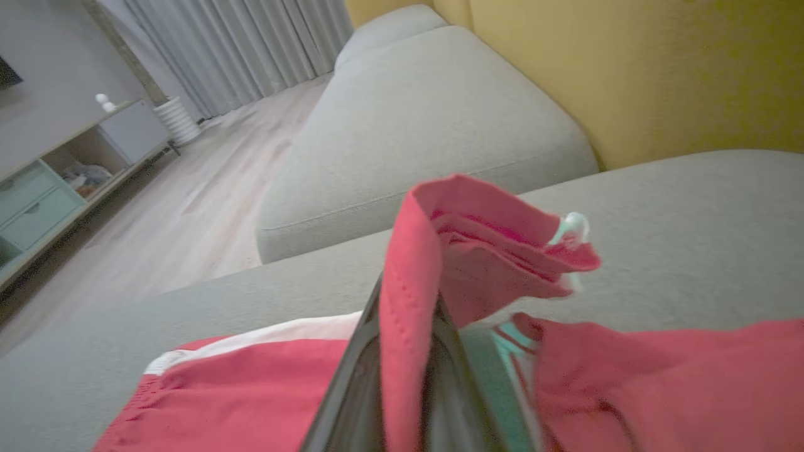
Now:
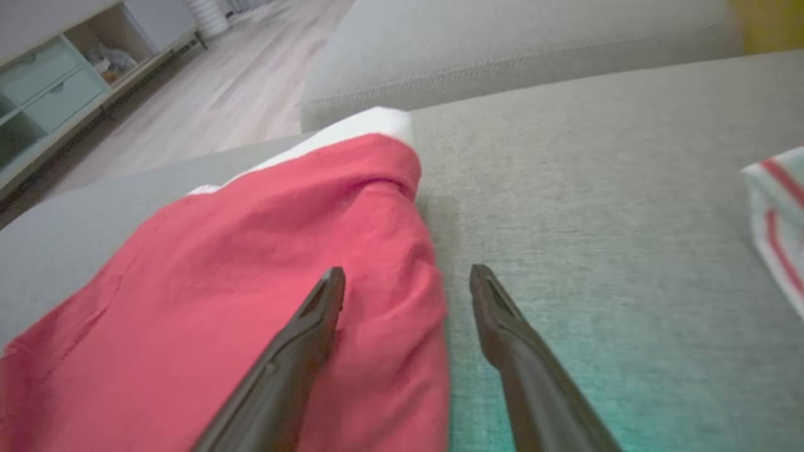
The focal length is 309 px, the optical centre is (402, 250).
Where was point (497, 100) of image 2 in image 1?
[386, 245]
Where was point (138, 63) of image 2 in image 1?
[113, 175]
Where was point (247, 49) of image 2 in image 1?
[218, 153]
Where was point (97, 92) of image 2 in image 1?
[73, 207]
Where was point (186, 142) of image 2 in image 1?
[160, 248]
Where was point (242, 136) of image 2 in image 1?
[213, 238]
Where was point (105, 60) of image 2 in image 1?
[81, 176]
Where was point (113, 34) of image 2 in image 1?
[89, 152]
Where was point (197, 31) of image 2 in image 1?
[170, 140]
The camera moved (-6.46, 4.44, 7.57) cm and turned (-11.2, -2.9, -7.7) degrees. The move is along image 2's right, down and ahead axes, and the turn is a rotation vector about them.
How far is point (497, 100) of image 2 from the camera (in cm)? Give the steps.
Match in image 1: (386, 245)
Lens distortion: small
With the camera's turn undone = (386, 245) rotated by (11.2, 2.9, 7.7) degrees = (406, 183)
Parallax in x = 406 - 497 = -91 px
Pixels from centre = 406 - 402 = 4 px
Depth = (focal length · move right - pixels from centre · move ahead) / parallax = (309 · (-6.46) - 4 · 7.57) / (-91) = (-1996.14 - 30.28) / (-91) = -2026.42 / (-91) = 22.3 cm
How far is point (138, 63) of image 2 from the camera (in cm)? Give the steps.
Match in image 1: (113, 175)
Lens distortion: too large to triangulate
Depth ≈ 200.2 cm
